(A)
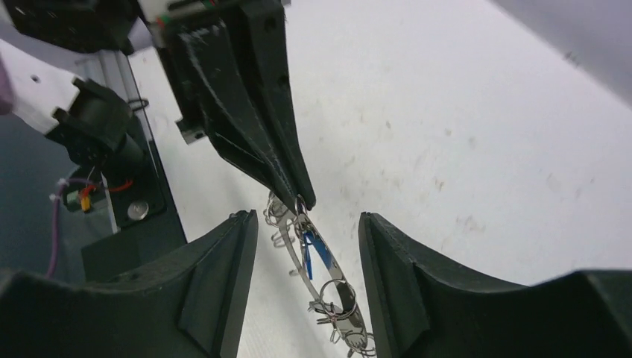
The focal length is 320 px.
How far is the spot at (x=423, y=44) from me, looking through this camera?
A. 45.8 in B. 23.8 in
B
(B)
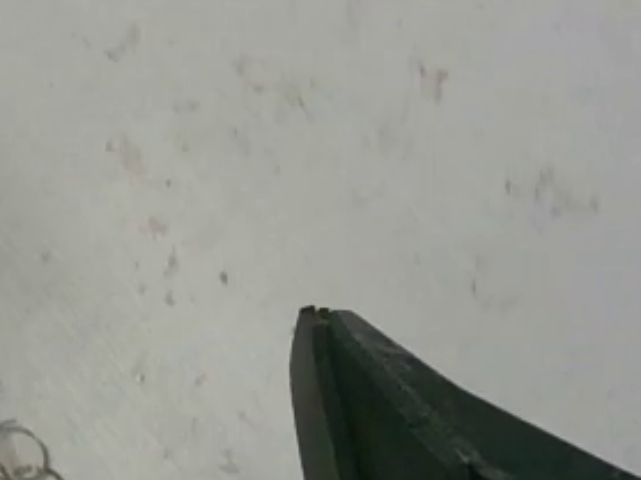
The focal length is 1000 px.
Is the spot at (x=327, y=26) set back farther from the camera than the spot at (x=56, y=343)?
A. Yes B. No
A
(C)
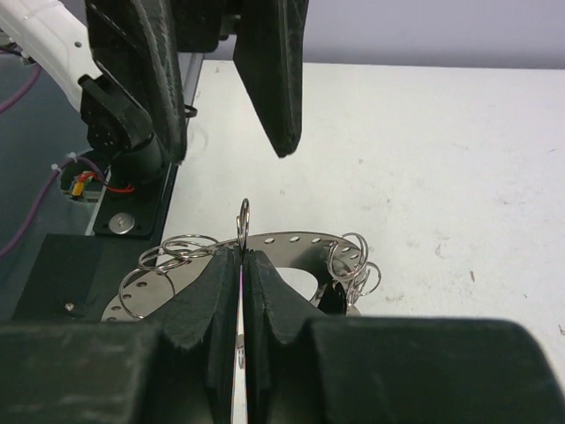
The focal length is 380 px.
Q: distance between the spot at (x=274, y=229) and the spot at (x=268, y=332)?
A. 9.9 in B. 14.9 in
B
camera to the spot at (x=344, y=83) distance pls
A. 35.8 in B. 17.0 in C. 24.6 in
C
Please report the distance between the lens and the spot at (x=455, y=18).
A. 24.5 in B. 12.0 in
A
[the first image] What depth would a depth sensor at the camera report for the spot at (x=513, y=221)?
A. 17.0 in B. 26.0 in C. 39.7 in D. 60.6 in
A
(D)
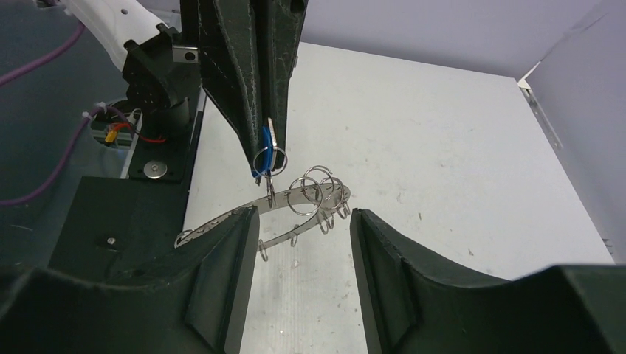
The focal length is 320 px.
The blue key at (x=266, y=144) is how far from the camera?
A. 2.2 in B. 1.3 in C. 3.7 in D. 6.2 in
D
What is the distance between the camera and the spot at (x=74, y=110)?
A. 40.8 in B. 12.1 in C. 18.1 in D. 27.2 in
C
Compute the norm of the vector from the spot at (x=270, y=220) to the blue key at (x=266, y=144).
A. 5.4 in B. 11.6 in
B
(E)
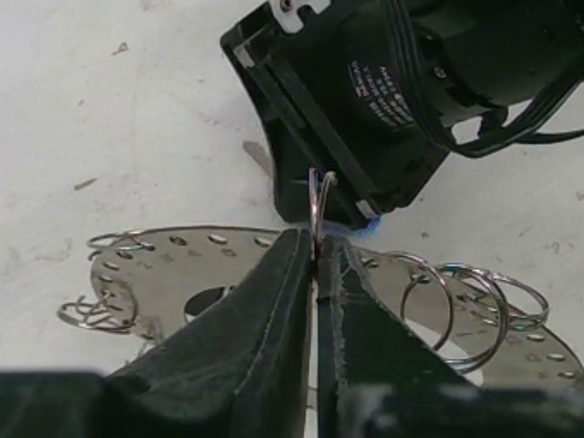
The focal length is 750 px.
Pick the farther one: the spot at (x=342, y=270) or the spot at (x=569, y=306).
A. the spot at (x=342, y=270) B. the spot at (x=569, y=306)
B
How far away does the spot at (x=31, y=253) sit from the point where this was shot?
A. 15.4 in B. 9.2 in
A
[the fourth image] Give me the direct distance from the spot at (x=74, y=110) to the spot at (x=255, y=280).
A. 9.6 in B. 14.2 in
B
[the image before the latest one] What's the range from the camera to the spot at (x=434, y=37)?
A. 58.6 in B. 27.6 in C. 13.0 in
B
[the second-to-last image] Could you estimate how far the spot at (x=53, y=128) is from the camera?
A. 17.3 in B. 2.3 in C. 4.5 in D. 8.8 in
A
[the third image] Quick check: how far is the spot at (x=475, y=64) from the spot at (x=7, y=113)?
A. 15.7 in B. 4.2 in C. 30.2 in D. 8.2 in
C
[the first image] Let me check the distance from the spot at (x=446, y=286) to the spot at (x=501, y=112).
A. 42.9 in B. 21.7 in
B
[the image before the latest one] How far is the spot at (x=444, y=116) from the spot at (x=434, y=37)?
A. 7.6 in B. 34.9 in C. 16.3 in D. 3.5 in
A
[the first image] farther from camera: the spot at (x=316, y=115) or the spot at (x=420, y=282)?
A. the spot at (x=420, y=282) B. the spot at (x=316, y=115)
B
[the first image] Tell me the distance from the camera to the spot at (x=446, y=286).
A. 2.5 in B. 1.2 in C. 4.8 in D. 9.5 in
A
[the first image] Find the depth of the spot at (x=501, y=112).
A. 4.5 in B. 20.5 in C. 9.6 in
B
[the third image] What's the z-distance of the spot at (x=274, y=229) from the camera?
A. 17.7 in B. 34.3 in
A
